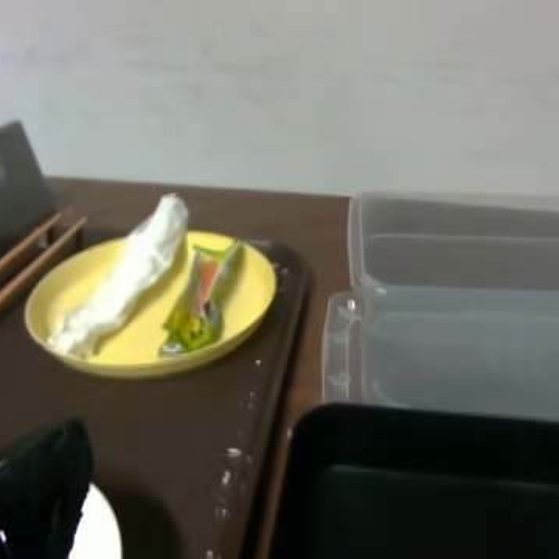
My fingers vs the black tray at (x=418, y=483): how far apart, left to right?

Right: 0.046 m

I need the approach-axis distance from the fingertips to the black tray at (x=418, y=483).

~0.133 m

how far r the fingers from the pale-yellow plate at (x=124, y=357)

~0.293 m

